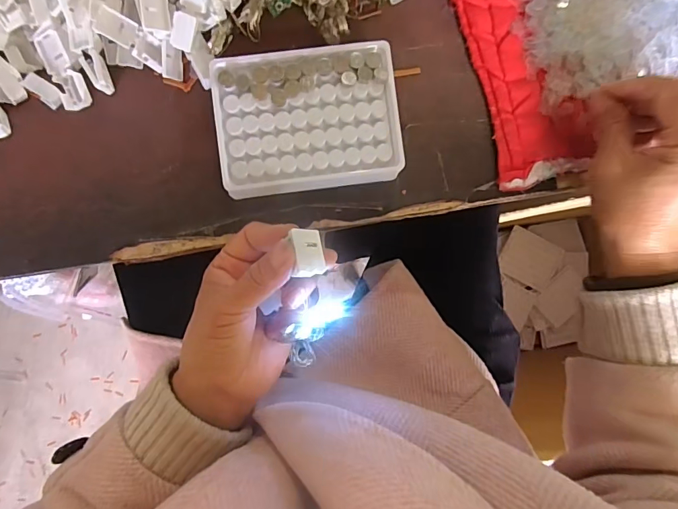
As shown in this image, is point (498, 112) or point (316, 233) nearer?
point (316, 233)

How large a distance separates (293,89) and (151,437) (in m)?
0.25

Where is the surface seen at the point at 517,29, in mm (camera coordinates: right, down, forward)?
(139, -177, 349)

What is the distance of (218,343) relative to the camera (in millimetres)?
248

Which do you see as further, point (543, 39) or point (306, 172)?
point (543, 39)

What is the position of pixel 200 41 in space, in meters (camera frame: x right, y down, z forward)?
(-0.107, -0.163, 0.322)

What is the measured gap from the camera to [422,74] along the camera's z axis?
348 millimetres

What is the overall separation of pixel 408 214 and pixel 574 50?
0.592ft

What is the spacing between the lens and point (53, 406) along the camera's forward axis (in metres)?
0.98

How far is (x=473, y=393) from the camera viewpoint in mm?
391

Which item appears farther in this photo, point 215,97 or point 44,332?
point 44,332

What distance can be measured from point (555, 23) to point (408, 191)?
0.17 m

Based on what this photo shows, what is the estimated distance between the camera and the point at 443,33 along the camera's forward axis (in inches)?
13.79

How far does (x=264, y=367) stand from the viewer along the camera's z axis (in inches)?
10.67

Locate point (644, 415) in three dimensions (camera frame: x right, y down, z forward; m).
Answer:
(0.212, 0.113, 0.317)

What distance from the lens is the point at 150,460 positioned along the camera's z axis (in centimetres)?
26.5

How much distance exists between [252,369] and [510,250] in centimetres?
87.1

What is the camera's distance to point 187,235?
328 millimetres

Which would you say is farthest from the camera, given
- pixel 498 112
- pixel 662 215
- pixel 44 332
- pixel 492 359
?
pixel 44 332

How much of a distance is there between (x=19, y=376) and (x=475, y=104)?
114.8 cm

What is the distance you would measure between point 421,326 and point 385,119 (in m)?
0.19

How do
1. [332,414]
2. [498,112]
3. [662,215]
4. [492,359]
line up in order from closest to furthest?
[332,414] → [662,215] → [498,112] → [492,359]

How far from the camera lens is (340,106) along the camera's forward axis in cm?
31.2
